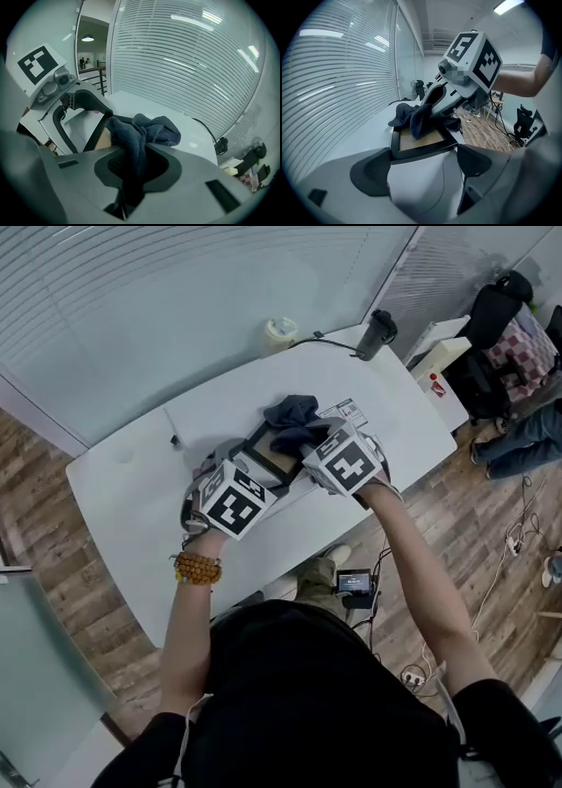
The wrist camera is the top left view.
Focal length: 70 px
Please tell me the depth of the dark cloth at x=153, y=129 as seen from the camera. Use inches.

4.5 in

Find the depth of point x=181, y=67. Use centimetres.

29.2 cm

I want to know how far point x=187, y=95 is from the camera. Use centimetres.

34.5 cm

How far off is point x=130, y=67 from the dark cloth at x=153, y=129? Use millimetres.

444 mm

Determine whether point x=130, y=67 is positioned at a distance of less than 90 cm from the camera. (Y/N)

Y

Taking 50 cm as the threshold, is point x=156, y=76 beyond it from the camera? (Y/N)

N

